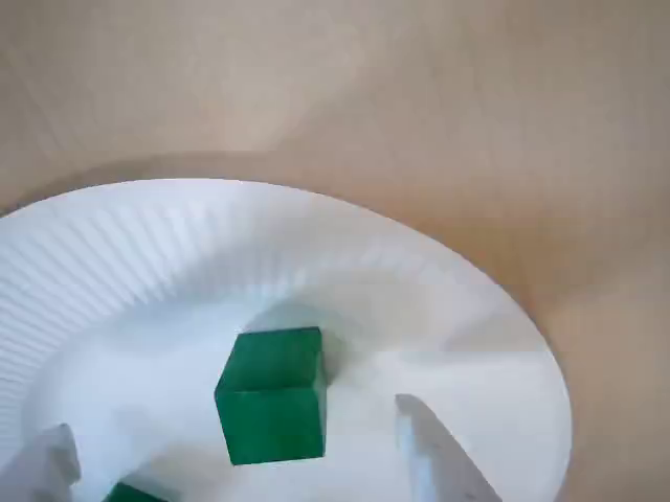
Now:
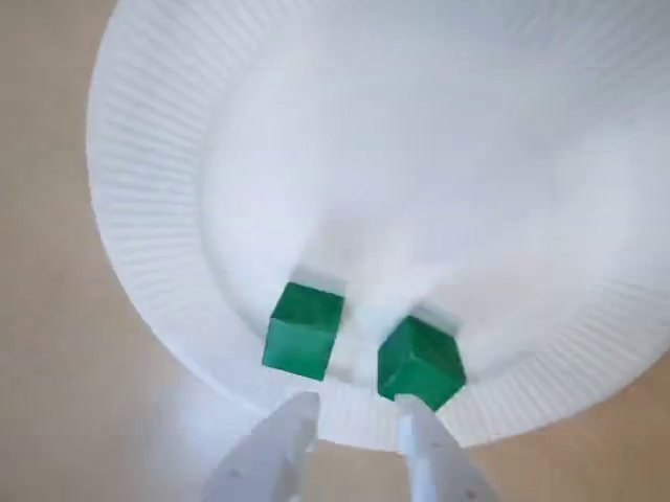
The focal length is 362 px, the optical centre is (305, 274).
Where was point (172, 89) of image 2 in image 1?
[60, 299]
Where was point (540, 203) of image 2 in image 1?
[388, 480]
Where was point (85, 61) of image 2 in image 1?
out of view
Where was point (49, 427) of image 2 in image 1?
out of view
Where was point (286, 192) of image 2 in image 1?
[161, 412]
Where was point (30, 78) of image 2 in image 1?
out of view
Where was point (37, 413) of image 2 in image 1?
out of view
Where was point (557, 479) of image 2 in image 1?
out of view
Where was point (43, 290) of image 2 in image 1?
out of view
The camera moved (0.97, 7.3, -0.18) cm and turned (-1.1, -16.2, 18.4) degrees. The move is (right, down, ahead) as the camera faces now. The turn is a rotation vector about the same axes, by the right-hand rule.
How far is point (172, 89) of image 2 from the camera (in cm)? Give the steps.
Same point in image 1: (60, 299)
Lens distortion: small
Without the rotation = (60, 299) rotated by (1.1, 16.2, -18.4) degrees = (203, 341)
Shift in y = 341 − 89 = 252 px
Pixels from centre = 341 − 274 = 67 px
Depth = (focal length × move down − pixels from centre × move ahead) ÷ shift = (362 × 7.3 − 67 × (-0.18)) ÷ 252 = (2642.6 − (-12.06)) ÷ 252 = 2654.66 ÷ 252 = 10.5 cm
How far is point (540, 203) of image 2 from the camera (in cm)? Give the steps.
Same point in image 1: (388, 480)
Lens distortion: small
Without the rotation = (388, 480) rotated by (1.1, 16.2, -18.4) degrees = (575, 441)
Shift in y = 441 − 203 = 238 px
Pixels from centre = 441 − 274 = 167 px
Depth = (focal length × move down − pixels from centre × move ahead) ÷ shift = (362 × 7.3 − 167 × (-0.18)) ÷ 238 = (2642.6 − (-30.06)) ÷ 238 = 2672.66 ÷ 238 = 11.2 cm
